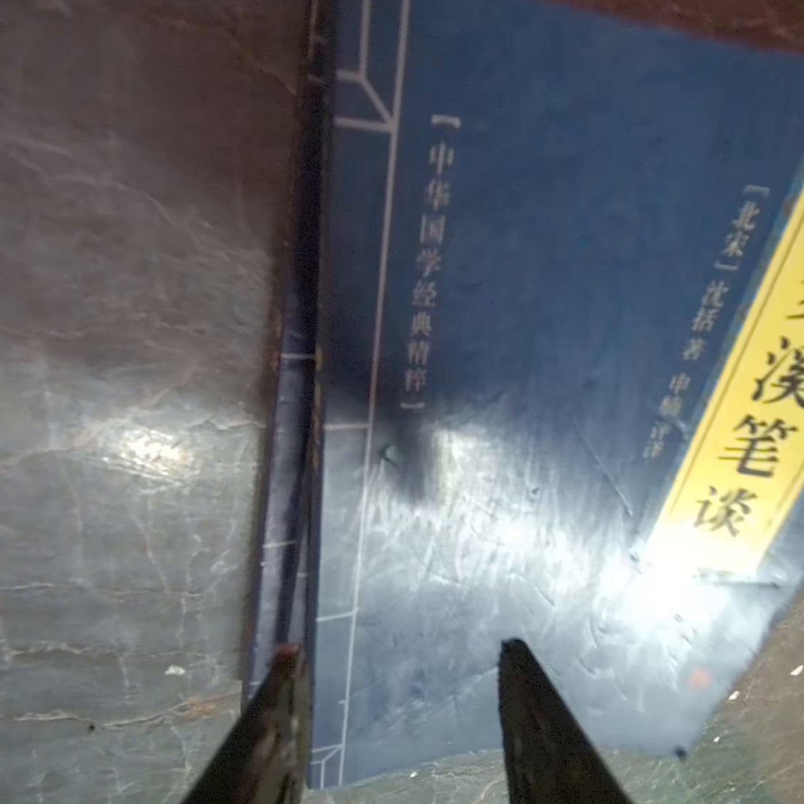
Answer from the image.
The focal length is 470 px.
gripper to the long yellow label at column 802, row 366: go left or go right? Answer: Pretty sure it's right.
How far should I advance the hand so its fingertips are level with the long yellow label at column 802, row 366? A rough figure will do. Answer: Approximately 3 centimetres.
